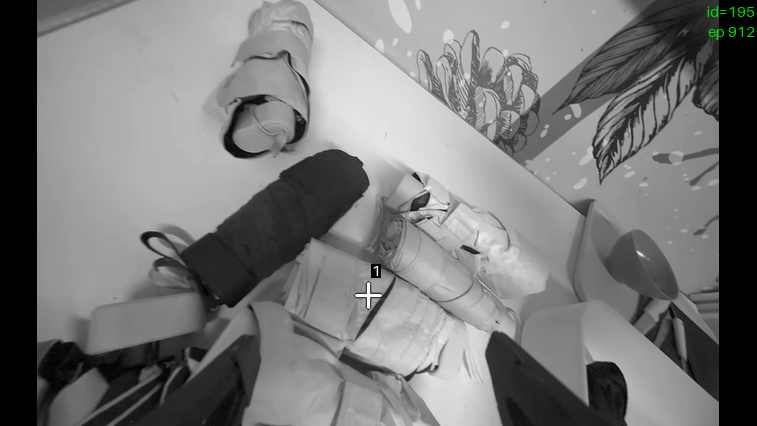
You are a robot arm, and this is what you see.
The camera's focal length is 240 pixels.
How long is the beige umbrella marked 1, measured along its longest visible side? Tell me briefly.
Around 5.7 inches, longest side.
